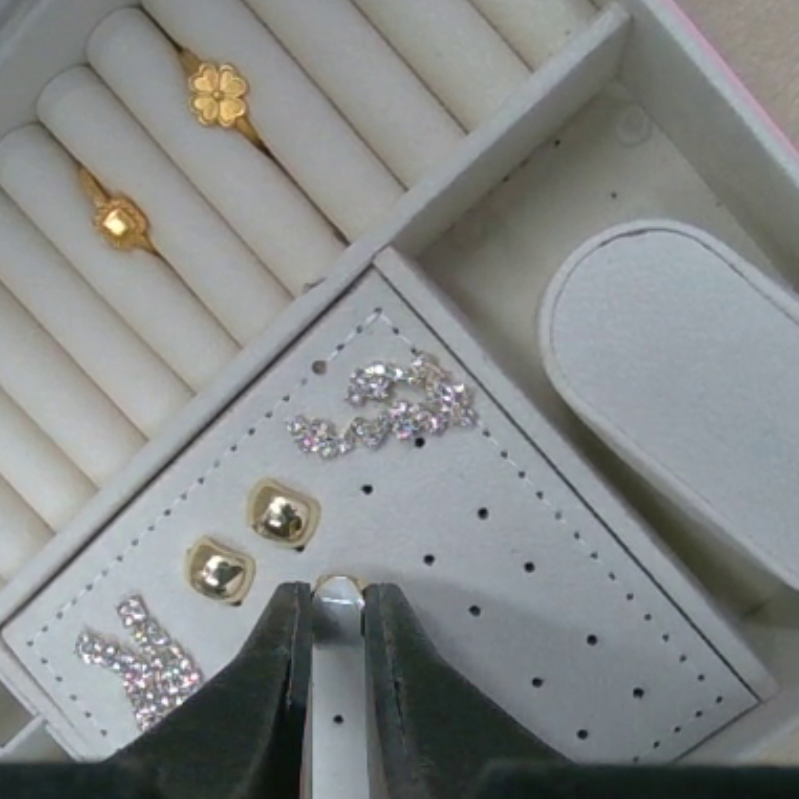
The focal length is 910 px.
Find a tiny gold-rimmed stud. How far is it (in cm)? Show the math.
Pixel: (219, 567)
Edges: (188, 556), (248, 586)
Size in pixels = √((248 - 188)² + (586 - 556)²) = 67 px
Real size ≈ 1.2 cm
Depth = focal length × real size / size in pixels = 910 × 1.2 / 67 = 16.3 cm
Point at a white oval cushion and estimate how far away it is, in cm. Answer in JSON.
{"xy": [756, 414], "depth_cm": 13.4}
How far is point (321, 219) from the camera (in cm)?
15.9
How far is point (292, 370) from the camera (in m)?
0.16
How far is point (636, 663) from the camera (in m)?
0.15
